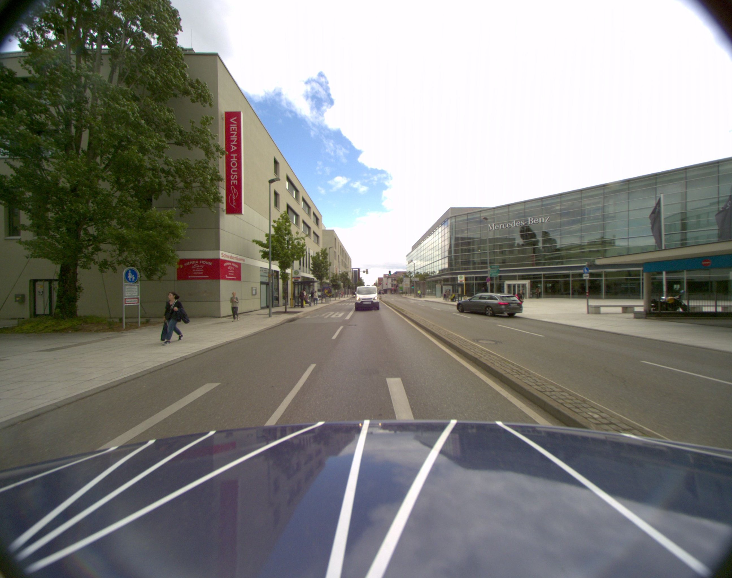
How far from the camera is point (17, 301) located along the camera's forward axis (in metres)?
14.3

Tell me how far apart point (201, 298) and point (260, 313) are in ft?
14.6

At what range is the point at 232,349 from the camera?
7886 millimetres

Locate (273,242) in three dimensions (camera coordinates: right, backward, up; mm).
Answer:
(-6087, -16725, 3198)

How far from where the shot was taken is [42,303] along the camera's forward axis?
579 inches

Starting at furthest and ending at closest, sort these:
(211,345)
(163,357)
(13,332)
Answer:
(13,332) > (211,345) > (163,357)

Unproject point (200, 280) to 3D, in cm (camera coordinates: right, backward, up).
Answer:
(-947, -1461, 62)

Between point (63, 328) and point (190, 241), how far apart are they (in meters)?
6.43

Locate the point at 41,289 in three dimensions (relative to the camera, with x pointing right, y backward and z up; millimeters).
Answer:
(-18601, -14691, 126)

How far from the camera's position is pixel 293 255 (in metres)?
17.3

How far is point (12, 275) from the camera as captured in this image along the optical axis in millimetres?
14486

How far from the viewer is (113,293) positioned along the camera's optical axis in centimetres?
1456

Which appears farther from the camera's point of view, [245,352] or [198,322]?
[198,322]

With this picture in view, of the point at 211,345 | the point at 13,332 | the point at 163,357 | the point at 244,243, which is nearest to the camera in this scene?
the point at 163,357

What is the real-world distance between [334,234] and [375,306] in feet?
145

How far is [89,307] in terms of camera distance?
14.6m

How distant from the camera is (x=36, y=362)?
21.5ft

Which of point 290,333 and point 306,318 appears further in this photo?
point 306,318

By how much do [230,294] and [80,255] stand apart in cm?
672

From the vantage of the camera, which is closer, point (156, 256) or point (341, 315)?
point (156, 256)

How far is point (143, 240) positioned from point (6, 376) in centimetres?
604

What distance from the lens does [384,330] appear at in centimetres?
1076

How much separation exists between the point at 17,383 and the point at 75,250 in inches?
271
